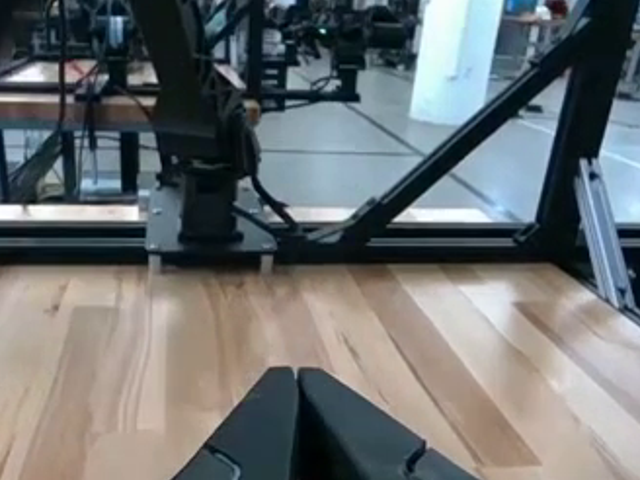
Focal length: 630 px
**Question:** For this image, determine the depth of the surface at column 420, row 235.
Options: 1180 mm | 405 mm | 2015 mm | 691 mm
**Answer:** 691 mm

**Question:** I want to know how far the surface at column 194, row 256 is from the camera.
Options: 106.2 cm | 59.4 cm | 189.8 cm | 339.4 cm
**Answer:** 59.4 cm

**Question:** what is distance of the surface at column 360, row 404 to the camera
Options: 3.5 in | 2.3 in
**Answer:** 3.5 in

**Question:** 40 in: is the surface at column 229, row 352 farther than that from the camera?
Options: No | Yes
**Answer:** No

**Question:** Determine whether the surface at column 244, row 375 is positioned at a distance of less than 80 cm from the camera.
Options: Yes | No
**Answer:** Yes

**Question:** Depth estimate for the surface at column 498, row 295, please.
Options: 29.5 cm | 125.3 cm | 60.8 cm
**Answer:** 60.8 cm

